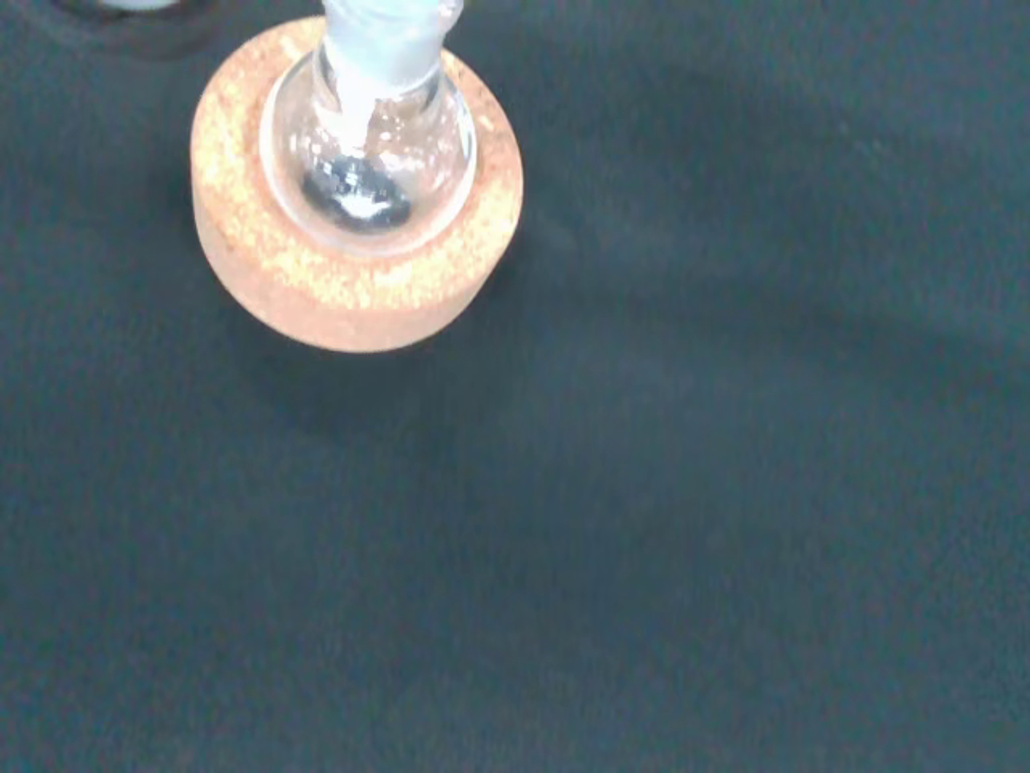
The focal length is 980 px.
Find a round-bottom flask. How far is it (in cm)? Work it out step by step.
Position in the image: (366, 121)
Edge pixels: (261, 128), (473, 128)
Size in pixels = 473 - 261 = 212 px
Real size ~ 4.9 cm
Depth = focal length * real size / size in pixels = 980 * 4.9 / 212 = 22.7 cm
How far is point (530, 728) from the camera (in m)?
0.236
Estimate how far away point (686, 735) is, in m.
0.247
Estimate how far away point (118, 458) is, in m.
0.227
